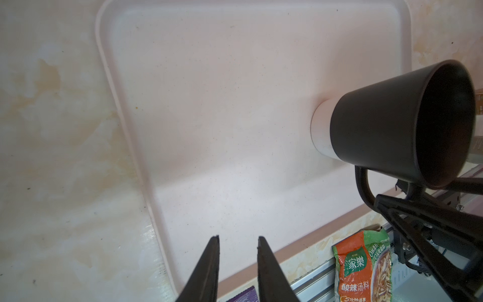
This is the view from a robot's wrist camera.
gripper-frame vertical shift to the pale tray @ column 235, row 105 ... up: 1.9 in
range to the pale tray @ column 235, row 105 ... 6.8 in
